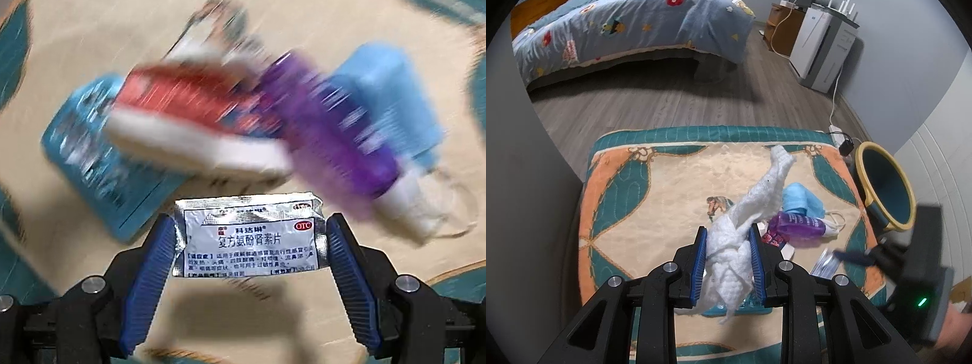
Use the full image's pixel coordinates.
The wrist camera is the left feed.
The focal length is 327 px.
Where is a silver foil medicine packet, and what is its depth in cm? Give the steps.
Pixel: (250, 241)
Endpoints: (245, 195), (251, 278)
Size in pixels = √((251 - 245)² + (278 - 195)²) = 83 px
Actual size ≈ 3.0 cm
Depth = focal length · actual size / size in pixels = 327 · 3.0 / 83 = 11.8 cm
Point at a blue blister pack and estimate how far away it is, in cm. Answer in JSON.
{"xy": [96, 156], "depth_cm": 17.5}
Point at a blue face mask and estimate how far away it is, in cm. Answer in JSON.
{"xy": [393, 93], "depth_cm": 17.0}
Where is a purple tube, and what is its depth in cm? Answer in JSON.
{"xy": [328, 126], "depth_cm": 16.0}
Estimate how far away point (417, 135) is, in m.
0.173
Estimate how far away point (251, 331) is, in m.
0.146
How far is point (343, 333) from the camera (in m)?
0.142
